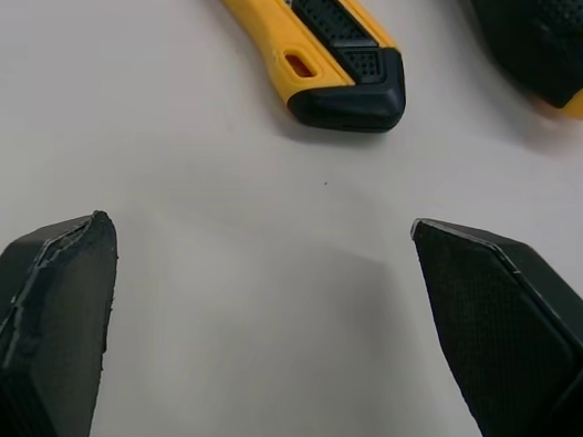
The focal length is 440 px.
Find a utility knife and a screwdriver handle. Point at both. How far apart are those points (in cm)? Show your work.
Utility knife: at (335, 59), depth ≈ 12.1 cm
Screwdriver handle: at (529, 33), depth ≈ 12.9 cm
Offset across the image ≈ 6.2 cm
Depth offset = 12.9 − 12.1 = 0.8 cm
Straight-line distance = √(offset across the image² + depth offset²) = √(6.2² + 0.8²) = 6.3 cm
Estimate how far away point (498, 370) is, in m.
0.07
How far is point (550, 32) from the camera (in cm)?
12.5
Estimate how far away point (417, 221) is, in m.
0.10
